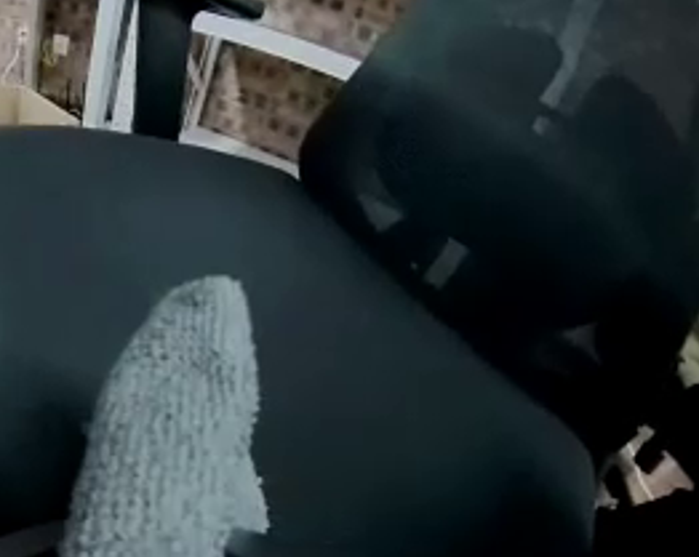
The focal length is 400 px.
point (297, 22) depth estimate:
1445 millimeters
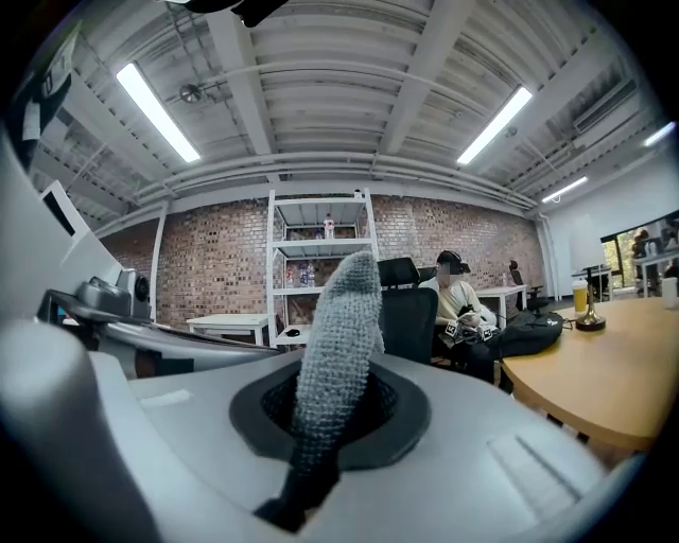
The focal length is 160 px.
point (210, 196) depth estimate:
2028 millimeters
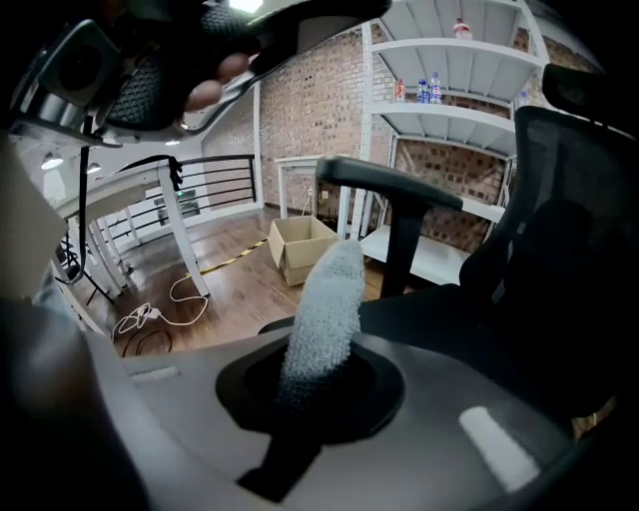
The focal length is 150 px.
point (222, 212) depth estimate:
2298 millimeters
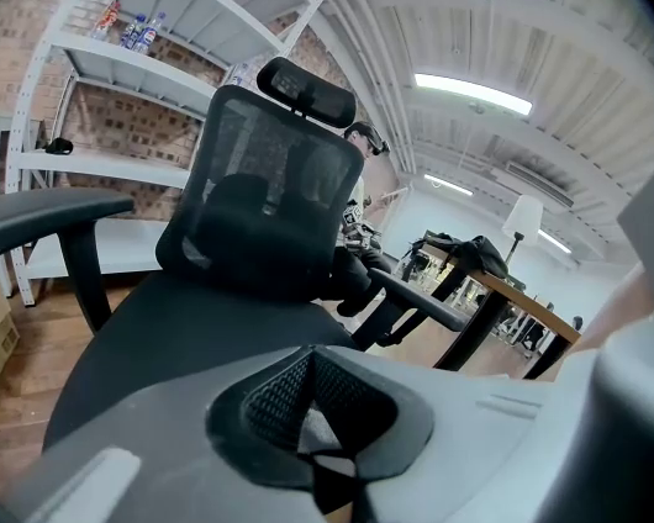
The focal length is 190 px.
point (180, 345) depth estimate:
210 millimeters
